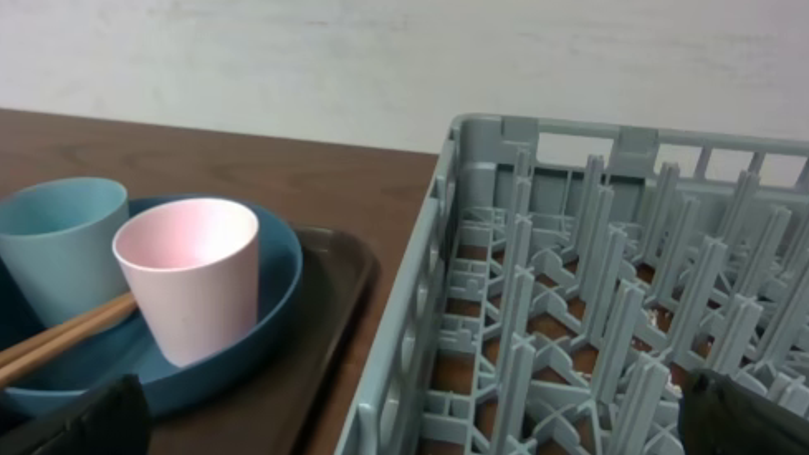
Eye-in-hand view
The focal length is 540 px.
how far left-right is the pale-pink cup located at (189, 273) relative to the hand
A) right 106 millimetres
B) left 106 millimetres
B
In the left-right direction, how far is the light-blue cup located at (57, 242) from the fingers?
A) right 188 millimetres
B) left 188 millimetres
B
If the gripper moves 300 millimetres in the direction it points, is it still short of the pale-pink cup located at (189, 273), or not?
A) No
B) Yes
A
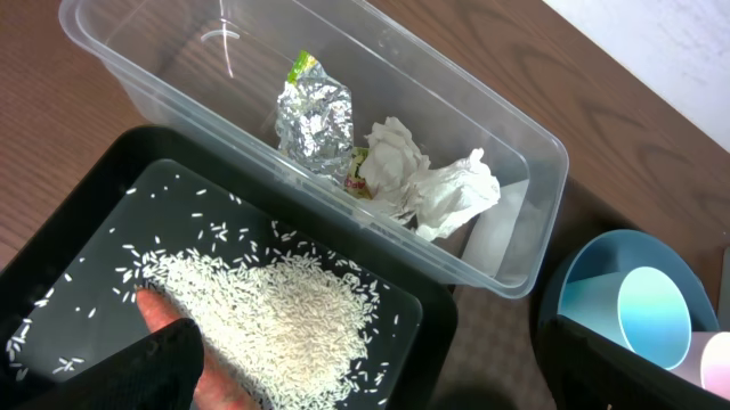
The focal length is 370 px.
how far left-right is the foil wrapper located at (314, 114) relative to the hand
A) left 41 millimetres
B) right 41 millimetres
A
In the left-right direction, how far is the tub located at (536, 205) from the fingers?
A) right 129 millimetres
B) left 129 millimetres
A
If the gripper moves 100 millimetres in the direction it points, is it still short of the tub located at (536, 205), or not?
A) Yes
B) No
A
